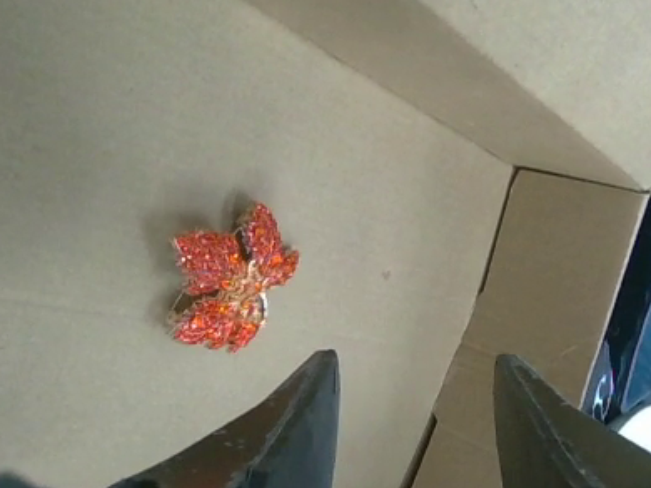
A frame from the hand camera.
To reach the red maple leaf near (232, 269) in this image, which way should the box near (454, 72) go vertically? Down
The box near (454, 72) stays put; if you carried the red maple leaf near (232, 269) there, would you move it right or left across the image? Right
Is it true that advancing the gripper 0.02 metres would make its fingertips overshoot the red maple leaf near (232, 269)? No
